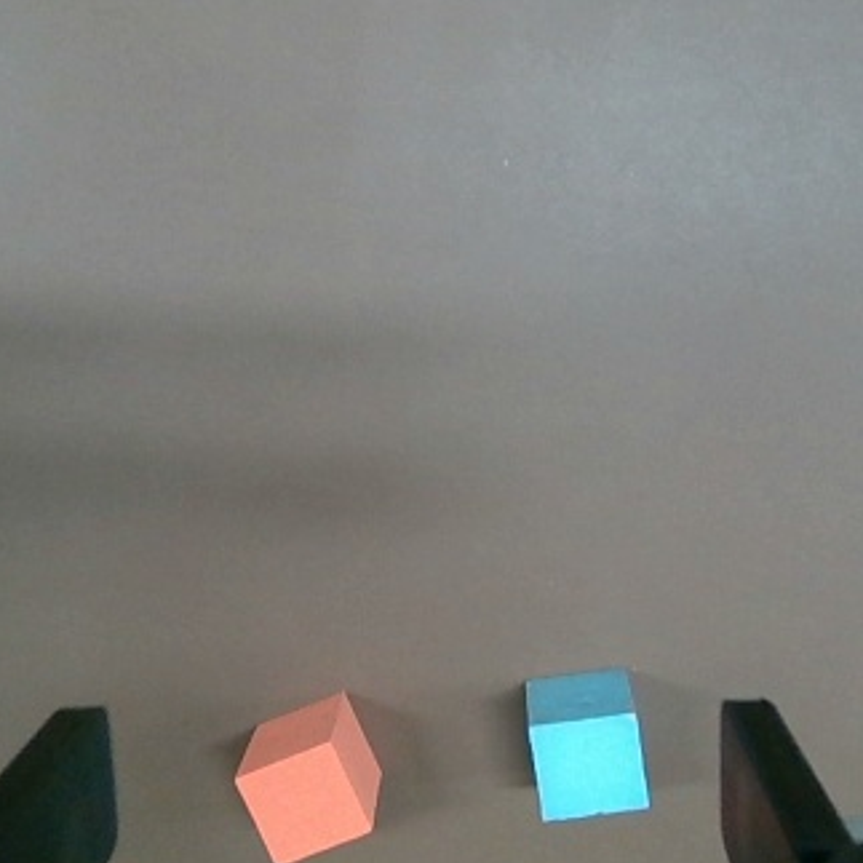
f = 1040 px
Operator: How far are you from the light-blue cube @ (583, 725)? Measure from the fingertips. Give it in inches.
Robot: 17.4 in
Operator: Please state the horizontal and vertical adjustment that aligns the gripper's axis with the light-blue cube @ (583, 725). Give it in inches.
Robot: right: 2.7 in and down: 7.9 in
